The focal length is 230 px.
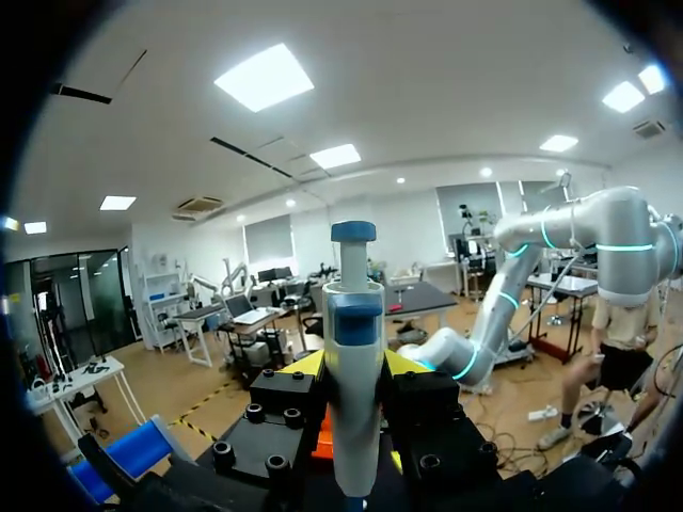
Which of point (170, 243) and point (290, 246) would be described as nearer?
point (170, 243)

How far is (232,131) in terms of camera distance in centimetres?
172.0

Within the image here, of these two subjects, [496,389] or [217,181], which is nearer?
[496,389]

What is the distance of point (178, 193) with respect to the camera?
2.629 m

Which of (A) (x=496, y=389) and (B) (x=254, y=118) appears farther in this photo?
(B) (x=254, y=118)

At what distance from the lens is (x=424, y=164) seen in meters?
3.320

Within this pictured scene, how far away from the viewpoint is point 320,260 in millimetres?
5546

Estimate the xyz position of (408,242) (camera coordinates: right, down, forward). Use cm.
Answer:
(124.8, -55.3, 500.2)

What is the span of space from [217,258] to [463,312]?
18.600 ft

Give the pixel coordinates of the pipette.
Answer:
[354,372]

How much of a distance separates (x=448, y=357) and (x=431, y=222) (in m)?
4.870

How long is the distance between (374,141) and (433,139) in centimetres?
83.0

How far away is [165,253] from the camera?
3584 millimetres

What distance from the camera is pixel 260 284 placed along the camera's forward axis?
19.005 ft

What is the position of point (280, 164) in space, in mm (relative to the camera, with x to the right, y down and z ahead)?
(-1012, -1427, 2817)

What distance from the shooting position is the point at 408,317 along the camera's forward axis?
1.671 meters

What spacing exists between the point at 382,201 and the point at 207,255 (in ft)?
14.570

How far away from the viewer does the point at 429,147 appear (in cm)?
287.0
